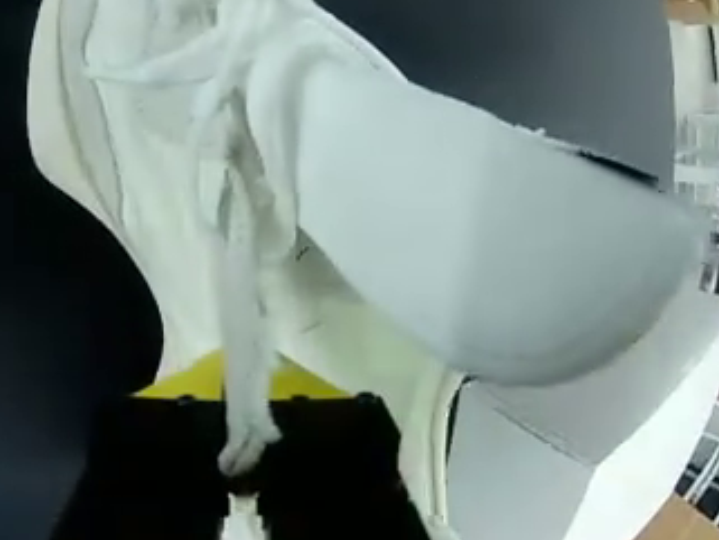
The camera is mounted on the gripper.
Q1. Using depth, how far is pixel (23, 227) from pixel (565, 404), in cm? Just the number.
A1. 36.7

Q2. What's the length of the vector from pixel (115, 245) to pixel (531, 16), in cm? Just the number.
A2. 33.7

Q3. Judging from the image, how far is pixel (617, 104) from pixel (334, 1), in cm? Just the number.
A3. 33.0

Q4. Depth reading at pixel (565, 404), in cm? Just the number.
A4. 32.4

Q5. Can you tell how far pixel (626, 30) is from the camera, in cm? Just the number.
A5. 40.3

